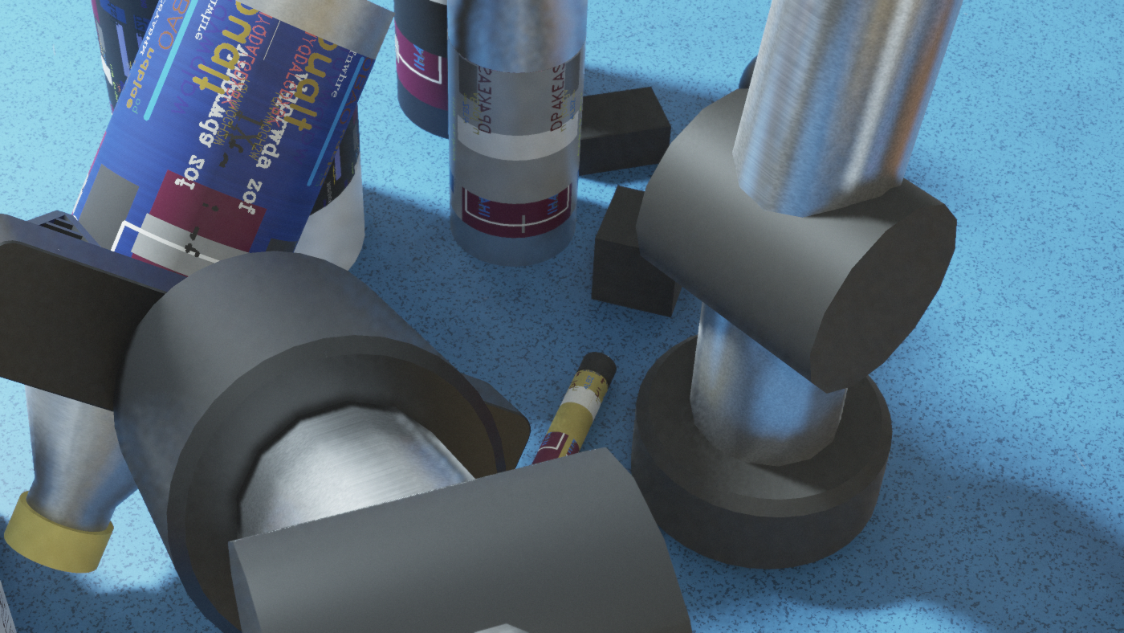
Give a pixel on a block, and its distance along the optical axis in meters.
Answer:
(622, 131), 0.710 meters

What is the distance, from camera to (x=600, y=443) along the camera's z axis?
61.9cm

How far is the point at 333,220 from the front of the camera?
650 millimetres

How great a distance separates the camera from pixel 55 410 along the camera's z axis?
51.4 centimetres

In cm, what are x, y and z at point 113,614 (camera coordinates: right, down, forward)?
(-14.2, 9.5, 56.1)

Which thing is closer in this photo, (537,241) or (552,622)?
(552,622)

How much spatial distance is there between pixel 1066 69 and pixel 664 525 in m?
0.327

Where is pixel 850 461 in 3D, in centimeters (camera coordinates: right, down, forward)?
(9.3, 4.7, 57.1)

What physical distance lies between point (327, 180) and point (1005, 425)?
258 millimetres

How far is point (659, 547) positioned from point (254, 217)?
0.255 m

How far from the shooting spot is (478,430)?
0.370 meters

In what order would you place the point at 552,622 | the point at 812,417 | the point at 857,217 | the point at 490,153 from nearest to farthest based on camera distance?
the point at 552,622, the point at 857,217, the point at 812,417, the point at 490,153

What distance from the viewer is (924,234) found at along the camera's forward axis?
1.666 ft

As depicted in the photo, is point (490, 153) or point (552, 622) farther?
point (490, 153)

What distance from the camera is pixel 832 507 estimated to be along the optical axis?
56.2 cm

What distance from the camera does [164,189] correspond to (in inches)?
19.65

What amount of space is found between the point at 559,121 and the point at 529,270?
0.223 ft

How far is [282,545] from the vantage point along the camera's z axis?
285 mm
